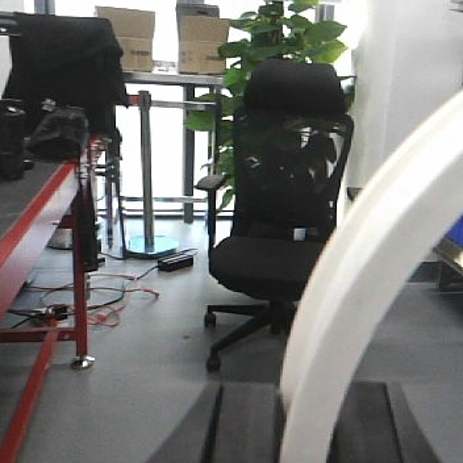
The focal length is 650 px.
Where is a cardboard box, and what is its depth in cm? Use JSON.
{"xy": [201, 33], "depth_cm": 312.3}
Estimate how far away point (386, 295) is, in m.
0.081
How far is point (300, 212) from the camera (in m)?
2.500
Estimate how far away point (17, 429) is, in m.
1.712
